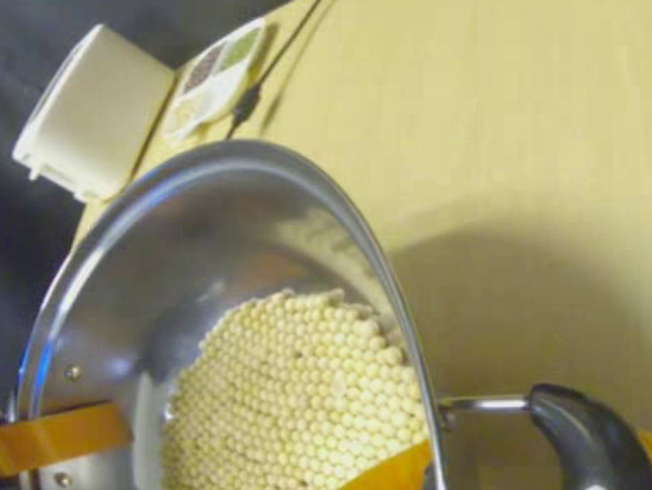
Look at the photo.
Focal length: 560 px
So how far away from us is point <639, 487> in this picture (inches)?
It's roughly 3.4 in from the lens.
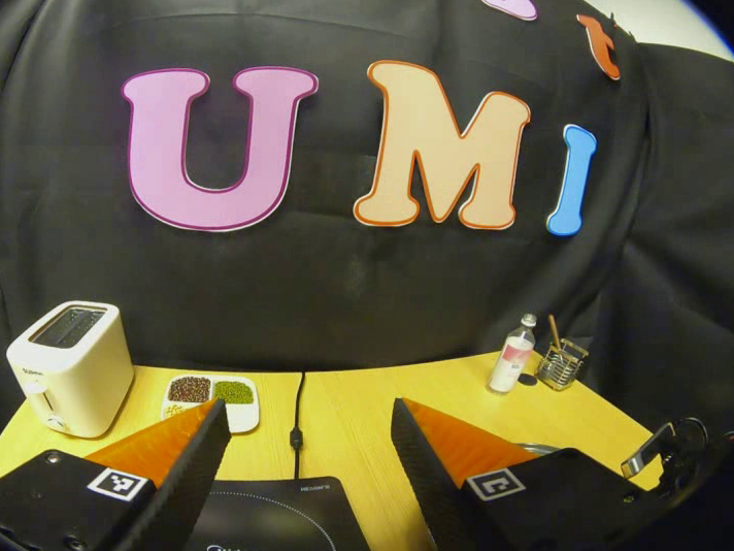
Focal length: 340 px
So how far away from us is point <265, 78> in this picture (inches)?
It's roughly 15.9 in from the lens.
